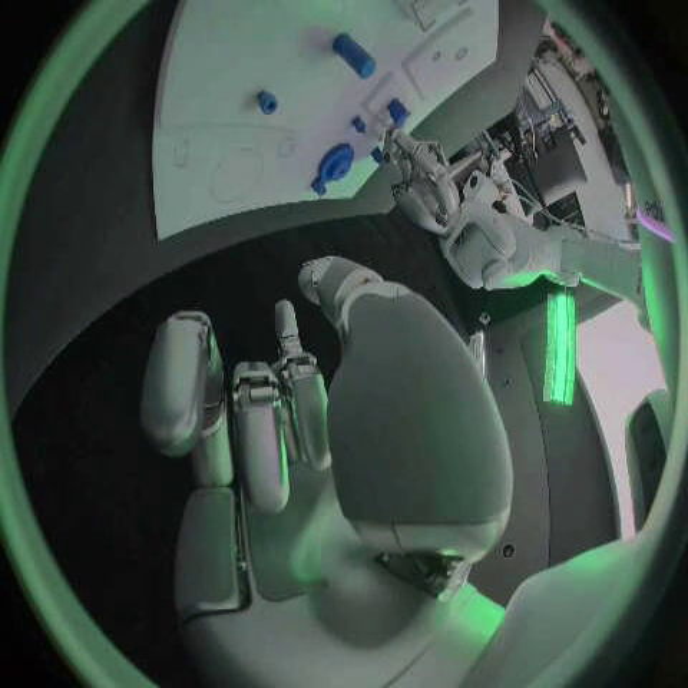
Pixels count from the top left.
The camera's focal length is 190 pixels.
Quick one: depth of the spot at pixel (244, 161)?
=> Approximately 15.0 cm.
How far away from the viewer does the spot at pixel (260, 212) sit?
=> I'd estimate 25.1 cm.
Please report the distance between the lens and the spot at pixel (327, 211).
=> I'd say 40.7 cm.
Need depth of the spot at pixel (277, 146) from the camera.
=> It's roughly 16.2 cm from the lens.
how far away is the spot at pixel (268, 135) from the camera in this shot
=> Roughly 14.2 cm.
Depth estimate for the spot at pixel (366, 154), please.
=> 27.3 cm, roughly.
